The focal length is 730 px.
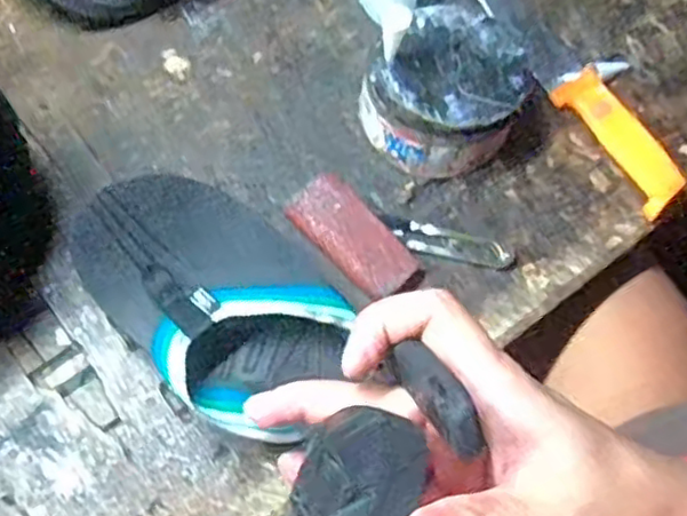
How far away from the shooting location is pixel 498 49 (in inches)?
19.50

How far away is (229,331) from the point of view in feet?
1.367

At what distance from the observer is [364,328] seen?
26.4 cm

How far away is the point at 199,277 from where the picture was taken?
17.52 inches

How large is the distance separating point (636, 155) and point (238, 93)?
0.278 metres

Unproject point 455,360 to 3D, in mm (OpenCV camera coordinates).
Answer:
(38, 37, 257)

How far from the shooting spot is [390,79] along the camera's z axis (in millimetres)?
472

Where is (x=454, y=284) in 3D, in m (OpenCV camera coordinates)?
(0.070, 0.020, 0.483)

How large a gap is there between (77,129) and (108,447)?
0.228m

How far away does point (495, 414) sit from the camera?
0.248 m

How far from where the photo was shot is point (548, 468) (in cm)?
23.1

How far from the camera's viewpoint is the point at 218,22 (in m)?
0.560

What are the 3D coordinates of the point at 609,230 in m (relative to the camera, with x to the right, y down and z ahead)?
(0.177, -0.015, 0.511)

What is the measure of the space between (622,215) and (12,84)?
441 millimetres

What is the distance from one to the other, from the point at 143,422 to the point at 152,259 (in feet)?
0.328

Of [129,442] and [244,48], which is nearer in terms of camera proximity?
[129,442]

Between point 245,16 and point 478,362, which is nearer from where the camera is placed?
point 478,362

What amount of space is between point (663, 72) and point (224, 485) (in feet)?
1.422

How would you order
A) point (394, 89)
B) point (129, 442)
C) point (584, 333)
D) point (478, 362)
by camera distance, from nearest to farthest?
point (478, 362), point (129, 442), point (394, 89), point (584, 333)

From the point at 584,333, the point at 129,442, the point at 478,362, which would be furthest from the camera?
the point at 584,333

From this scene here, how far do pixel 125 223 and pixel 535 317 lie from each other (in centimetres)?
26.6

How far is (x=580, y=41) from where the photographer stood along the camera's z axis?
577mm

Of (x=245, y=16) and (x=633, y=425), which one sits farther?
(x=245, y=16)
